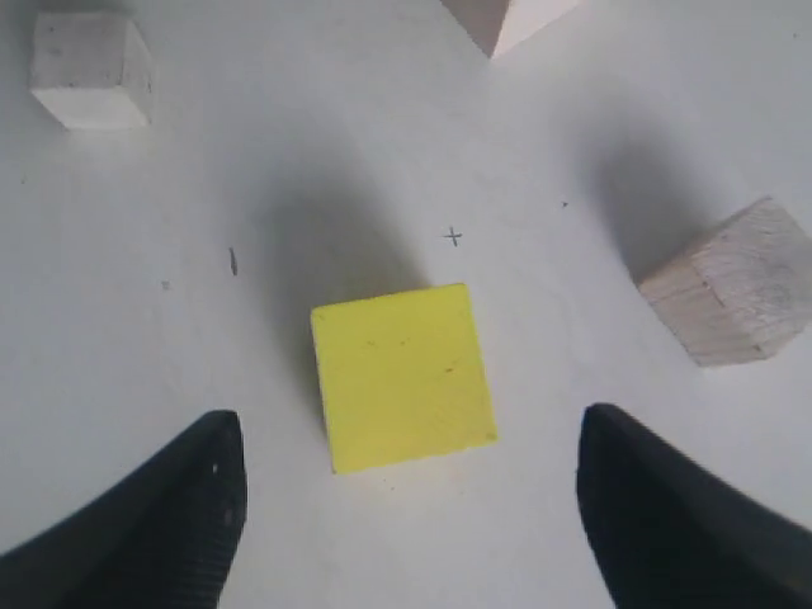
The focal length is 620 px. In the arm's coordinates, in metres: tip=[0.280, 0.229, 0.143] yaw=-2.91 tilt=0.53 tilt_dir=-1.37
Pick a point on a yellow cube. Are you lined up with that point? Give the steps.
Yellow cube: at (401, 371)
Going straight down, the gripper lands at: (396, 425)
Error right in the picture ≈ 0.001 m
Error up in the picture ≈ 0.019 m
Picture right, in the arm's axes = (cos(yaw), sin(yaw)) = (cos(-2.91), sin(-2.91)) = (-0.973, -0.230)
Picture up, in the arm's axes = (-sin(yaw), cos(yaw)) = (0.230, -0.973)
Move = error right · picture right + error up · picture up = 0.001 · (-0.973, -0.230) + 0.019 · (0.230, -0.973) = (0.003, -0.019) m
New position = tip + move = (0.280, 0.229) + (0.003, -0.019) = (0.283, 0.210) m
Length of the move = √(0.003² + (-0.019)²) = 0.019 m
Lined up (within 0.02 m)? 0.019 < 0.02, so yes
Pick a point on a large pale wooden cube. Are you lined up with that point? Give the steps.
Large pale wooden cube: at (733, 297)
Going straight down, the gripper lands at: (396, 425)
Error right in the picture ≈ 0.138 m
Error up in the picture ≈ 0.052 m
Picture right, in the arm's axes = (cos(yaw), sin(yaw)) = (cos(-2.91), sin(-2.91)) = (-0.973, -0.230)
Picture up, in the arm's axes = (-sin(yaw), cos(yaw)) = (0.230, -0.973)
Move = error right · picture right + error up · picture up = 0.138 · (-0.973, -0.230) + 0.052 · (0.230, -0.973) = (-0.122, -0.082) m
New position = tip + move = (0.280, 0.229) + (-0.122, -0.082) = (0.158, 0.147) m
Length of the move = √((-0.122)² + (-0.082)²) = 0.147 m
Lined up (within 0.02 m)? 0.147 ≥ 0.02, so no
